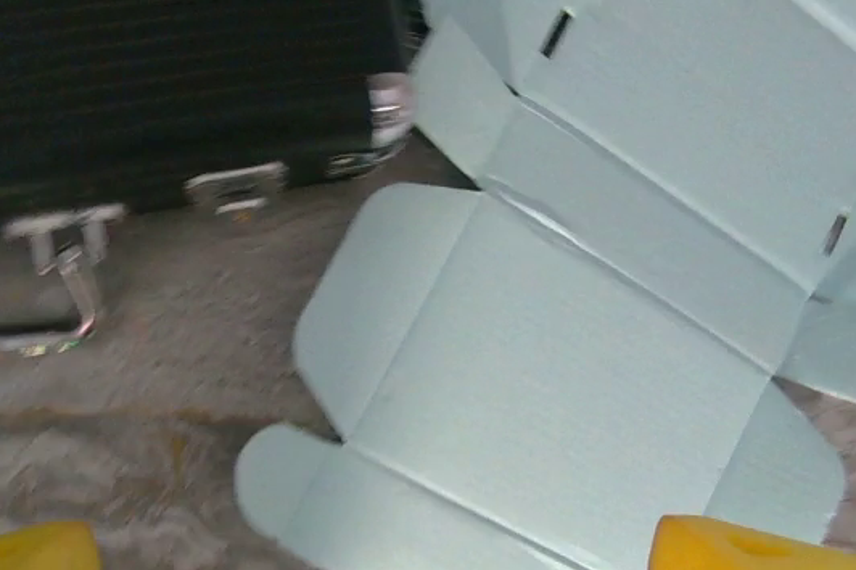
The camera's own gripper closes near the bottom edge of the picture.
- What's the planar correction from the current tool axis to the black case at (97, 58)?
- left 6.6 centimetres, then up 6.3 centimetres
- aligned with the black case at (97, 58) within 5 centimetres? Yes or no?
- no
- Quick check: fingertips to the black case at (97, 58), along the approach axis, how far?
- approx. 9.3 centimetres
